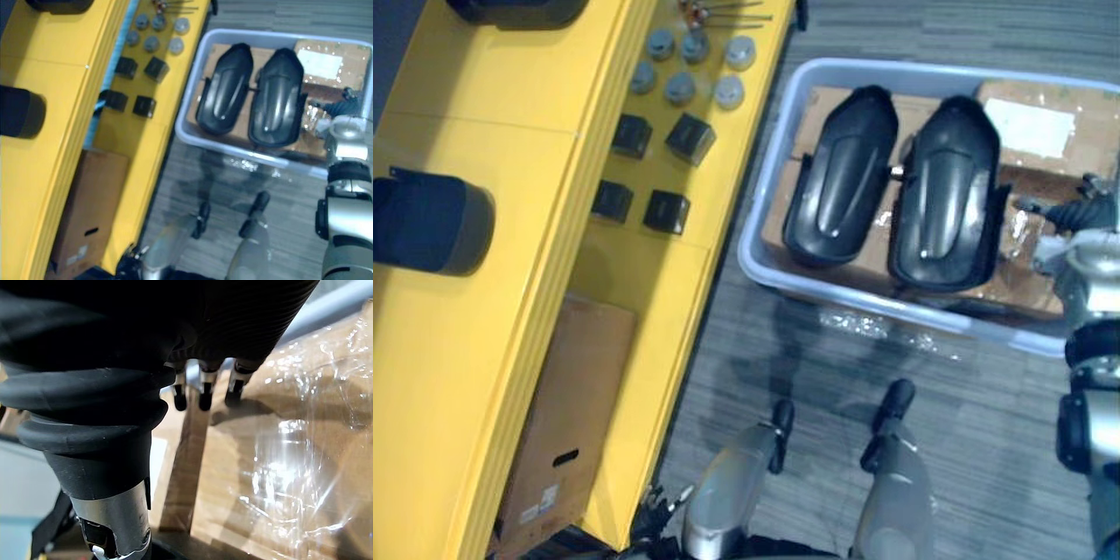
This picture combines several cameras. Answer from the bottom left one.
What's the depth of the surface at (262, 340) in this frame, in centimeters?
The surface at (262, 340) has a depth from the camera of 7.0 centimeters.

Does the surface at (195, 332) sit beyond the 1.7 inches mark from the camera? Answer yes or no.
Yes

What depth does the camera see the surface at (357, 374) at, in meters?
In this image, the depth of the surface at (357, 374) is roughly 0.108 meters.

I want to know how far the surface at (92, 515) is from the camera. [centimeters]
The z-distance from the camera to the surface at (92, 515) is 6.4 centimeters.

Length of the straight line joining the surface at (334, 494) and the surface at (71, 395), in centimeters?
Going straight from the surface at (334, 494) to the surface at (71, 395) covers 13.5 centimeters.

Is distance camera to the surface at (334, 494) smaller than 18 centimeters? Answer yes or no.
Yes

